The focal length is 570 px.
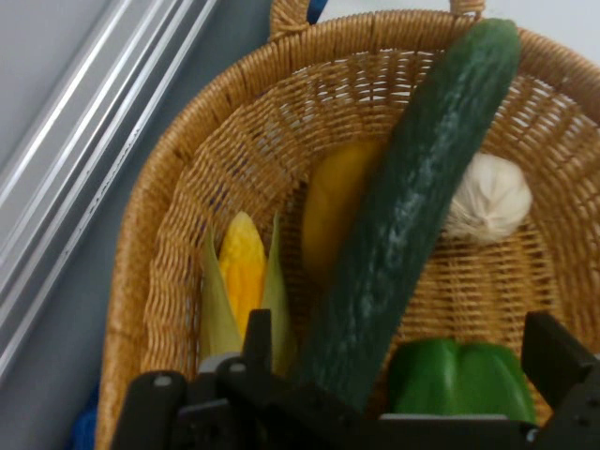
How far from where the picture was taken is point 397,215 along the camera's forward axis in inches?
9.30

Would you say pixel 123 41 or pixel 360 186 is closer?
pixel 360 186

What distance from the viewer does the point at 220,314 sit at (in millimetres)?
272

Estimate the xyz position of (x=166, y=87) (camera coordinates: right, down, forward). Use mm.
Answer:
(-92, -94, 393)

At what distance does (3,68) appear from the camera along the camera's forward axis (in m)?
0.334

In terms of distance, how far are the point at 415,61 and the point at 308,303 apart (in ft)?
0.490

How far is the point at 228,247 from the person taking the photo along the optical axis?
0.978 feet

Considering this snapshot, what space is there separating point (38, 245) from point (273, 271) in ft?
0.496

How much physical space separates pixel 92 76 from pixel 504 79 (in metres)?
0.244

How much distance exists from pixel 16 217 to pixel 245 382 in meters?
0.268

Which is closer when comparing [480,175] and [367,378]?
[367,378]

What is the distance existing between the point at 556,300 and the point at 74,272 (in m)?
0.290

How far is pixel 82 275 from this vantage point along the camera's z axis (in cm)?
37.2

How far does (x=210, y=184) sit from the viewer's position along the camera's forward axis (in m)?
0.313

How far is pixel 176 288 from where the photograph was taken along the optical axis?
0.295 m

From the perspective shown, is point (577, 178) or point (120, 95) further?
point (120, 95)

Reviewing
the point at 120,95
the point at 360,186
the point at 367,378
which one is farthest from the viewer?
the point at 120,95

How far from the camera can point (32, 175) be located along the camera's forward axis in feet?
1.118

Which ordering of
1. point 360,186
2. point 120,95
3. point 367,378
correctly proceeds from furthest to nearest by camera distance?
point 120,95 → point 360,186 → point 367,378

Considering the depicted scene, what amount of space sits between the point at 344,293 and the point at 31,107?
238 millimetres

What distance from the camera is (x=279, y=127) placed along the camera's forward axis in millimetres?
329

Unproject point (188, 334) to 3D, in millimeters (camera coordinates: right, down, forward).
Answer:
(-58, 57, 293)

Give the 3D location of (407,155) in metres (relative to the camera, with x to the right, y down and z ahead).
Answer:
(0.046, -0.030, 0.245)
